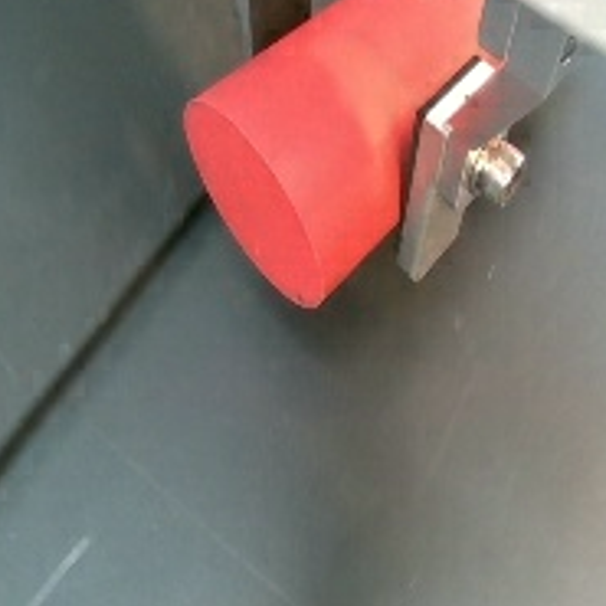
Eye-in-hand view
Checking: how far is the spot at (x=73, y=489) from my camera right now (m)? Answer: 0.138
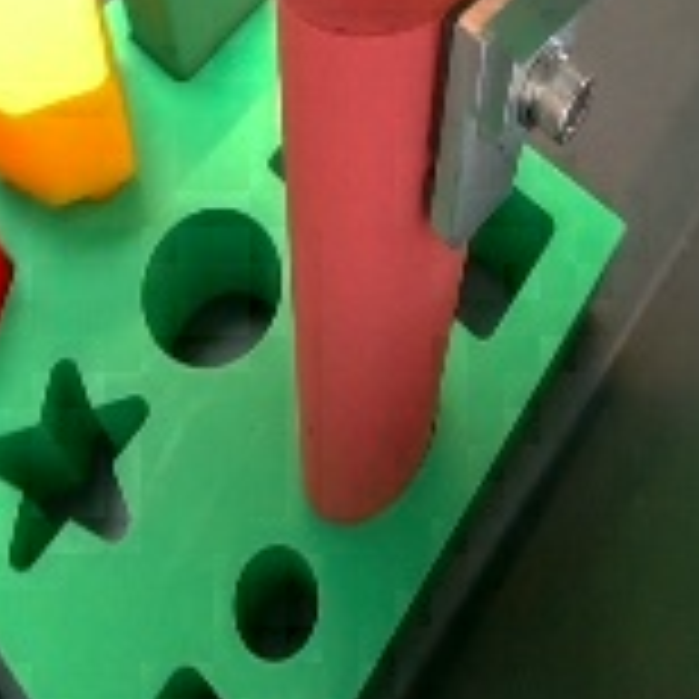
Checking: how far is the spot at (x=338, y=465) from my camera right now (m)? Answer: 0.202
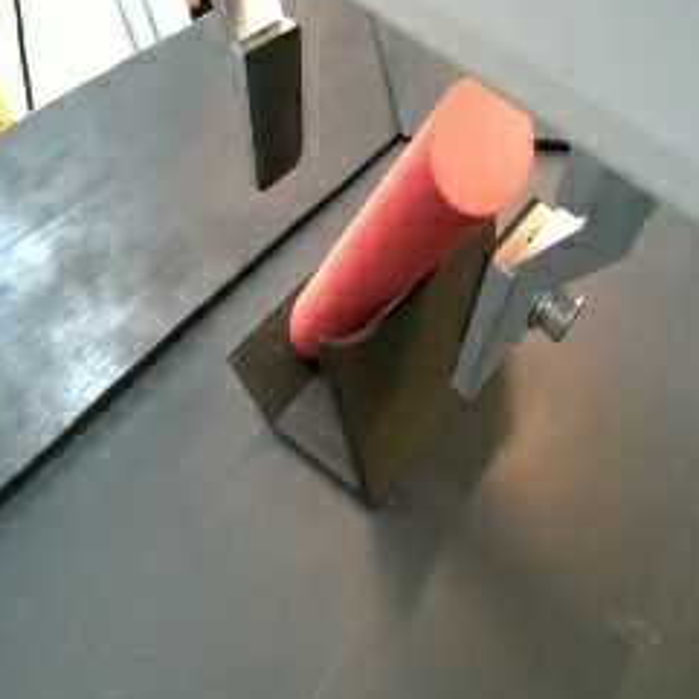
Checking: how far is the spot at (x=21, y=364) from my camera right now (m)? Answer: 0.322
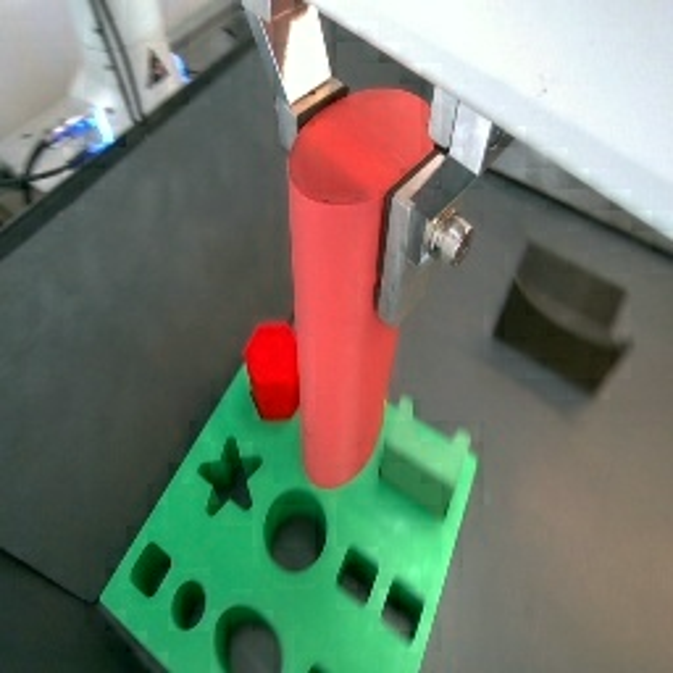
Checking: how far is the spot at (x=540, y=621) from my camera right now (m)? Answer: 0.352
